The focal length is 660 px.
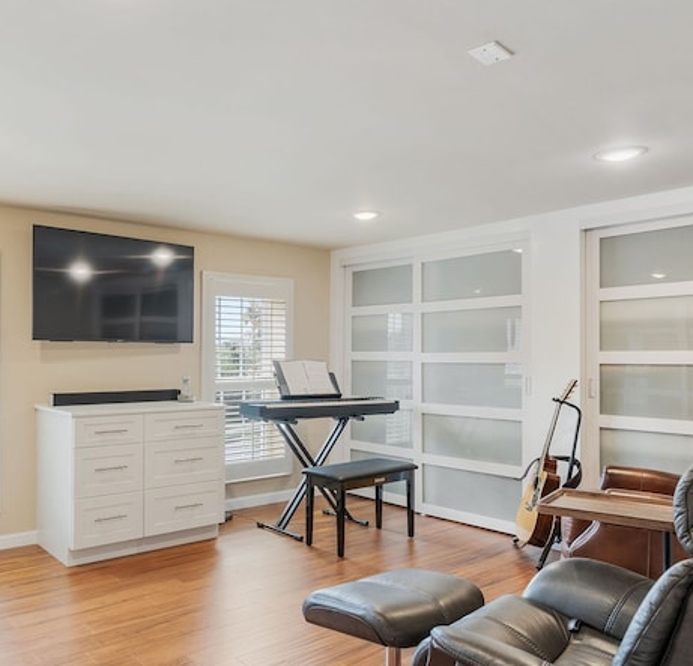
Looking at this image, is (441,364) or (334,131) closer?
(334,131)

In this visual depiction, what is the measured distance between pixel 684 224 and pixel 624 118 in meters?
1.55

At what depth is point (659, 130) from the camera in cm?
288

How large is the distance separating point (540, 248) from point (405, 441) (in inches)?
77.5

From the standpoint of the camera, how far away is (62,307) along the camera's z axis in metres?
4.33

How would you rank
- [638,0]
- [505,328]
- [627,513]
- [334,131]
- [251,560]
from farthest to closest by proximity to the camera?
[505,328] > [251,560] > [334,131] > [627,513] > [638,0]

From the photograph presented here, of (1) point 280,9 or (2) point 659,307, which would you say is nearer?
(1) point 280,9

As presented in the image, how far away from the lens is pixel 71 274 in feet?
14.3

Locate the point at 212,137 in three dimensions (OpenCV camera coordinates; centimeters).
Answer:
(-60, -88, 298)

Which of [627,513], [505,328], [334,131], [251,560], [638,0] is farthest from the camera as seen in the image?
[505,328]

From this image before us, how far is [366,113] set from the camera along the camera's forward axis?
2693mm

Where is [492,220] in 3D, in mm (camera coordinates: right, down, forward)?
(1043, -804, 4771)

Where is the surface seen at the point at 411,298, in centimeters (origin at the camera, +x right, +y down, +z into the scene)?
(54, -28, 552)

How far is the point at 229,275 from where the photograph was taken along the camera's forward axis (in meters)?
5.36

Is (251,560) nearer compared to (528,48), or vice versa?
(528,48)

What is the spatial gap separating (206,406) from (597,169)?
285cm

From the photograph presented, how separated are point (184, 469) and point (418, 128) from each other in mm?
2720

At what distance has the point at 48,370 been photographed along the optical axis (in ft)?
14.6

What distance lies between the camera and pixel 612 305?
4.32 meters

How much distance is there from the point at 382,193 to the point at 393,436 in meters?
2.41

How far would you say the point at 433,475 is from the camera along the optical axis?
17.4 feet

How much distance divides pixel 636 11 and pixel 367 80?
2.88 feet

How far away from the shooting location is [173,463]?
432 centimetres
